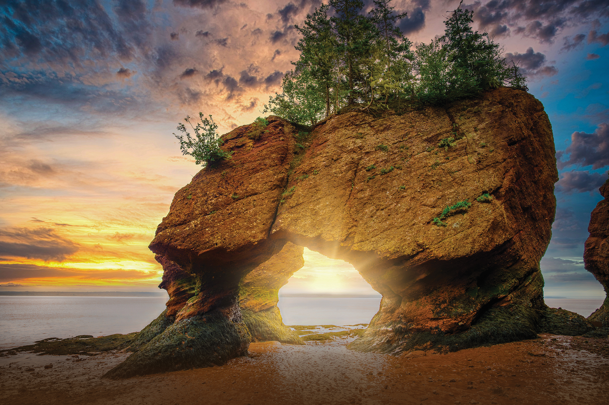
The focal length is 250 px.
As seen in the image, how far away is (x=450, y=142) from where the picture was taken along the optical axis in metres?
12.4

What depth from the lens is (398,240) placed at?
10.6 m

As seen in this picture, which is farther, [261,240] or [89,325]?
[89,325]

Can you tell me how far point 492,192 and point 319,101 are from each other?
44.4 ft

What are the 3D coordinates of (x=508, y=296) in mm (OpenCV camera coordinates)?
(8625, 3960, 10609)

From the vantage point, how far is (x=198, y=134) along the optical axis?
14.4 metres

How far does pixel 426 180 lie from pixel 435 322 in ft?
20.2

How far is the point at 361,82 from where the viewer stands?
17.6 m

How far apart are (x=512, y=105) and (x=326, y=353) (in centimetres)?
1563

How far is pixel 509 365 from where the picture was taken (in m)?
7.48

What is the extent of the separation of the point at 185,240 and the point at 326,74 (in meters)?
14.6

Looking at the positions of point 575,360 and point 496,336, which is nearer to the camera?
point 575,360

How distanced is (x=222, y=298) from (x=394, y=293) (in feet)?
31.3

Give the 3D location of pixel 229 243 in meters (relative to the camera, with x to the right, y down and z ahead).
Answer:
(-3.60, 1.97, 12.09)

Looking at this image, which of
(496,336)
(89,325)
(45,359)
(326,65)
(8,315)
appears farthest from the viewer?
(8,315)

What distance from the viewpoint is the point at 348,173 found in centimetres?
1306

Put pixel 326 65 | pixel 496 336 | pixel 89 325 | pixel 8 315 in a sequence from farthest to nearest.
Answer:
pixel 8 315 > pixel 89 325 > pixel 326 65 > pixel 496 336

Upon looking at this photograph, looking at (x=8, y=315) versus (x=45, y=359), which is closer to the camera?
(x=45, y=359)

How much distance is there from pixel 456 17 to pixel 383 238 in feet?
47.1

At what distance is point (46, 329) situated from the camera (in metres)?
25.8

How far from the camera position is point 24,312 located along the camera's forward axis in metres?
52.8

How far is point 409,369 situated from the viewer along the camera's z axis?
844 centimetres

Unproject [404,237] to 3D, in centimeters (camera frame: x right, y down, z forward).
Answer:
(422, 147, 1062)
